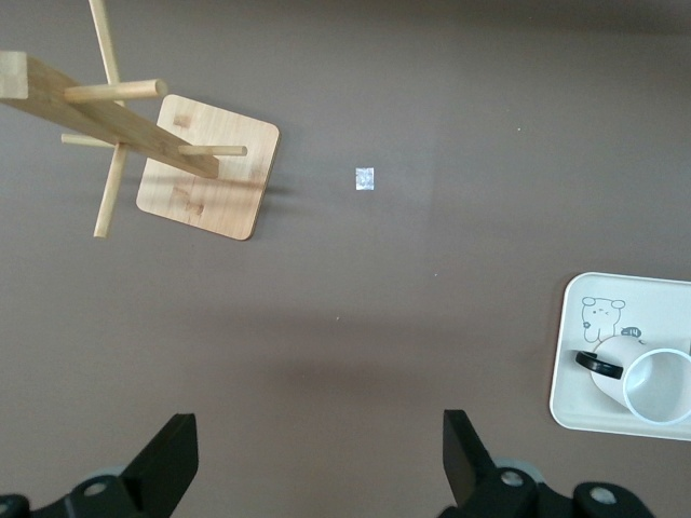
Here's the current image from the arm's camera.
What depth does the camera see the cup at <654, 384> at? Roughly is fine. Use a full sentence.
Relative to the camera, the cup at <654, 384> sits at a depth of 55cm.
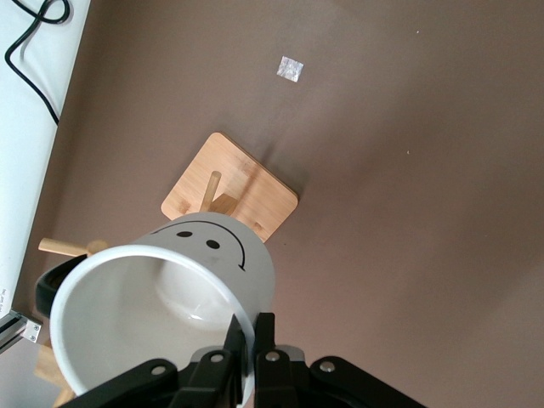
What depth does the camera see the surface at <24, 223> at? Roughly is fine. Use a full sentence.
Relative to the camera, the surface at <24, 223> sits at a depth of 58cm.
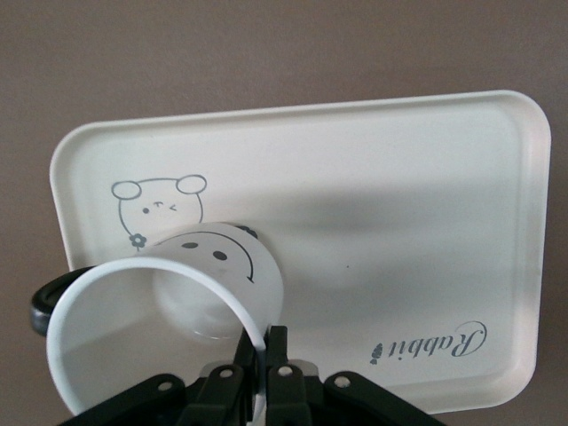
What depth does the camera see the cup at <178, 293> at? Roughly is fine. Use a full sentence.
Relative to the camera, the cup at <178, 293> sits at a depth of 22cm.
